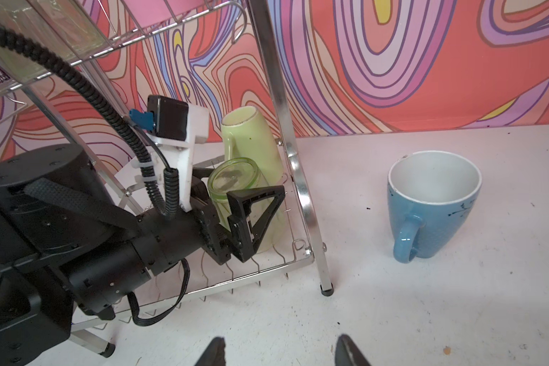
Query: how far the blue mug at pixel (433, 179) from gripper fingers
Result: Around 0.282 m.
Query: Say the move that gets the fingers lined up with the rack leg at pixel (276, 87).
Result: Right 0.003 m / up 0.085 m.
Query: What's the distance to the rack leg at pixel (276, 87) from the camera position?
Result: Around 0.201 m.
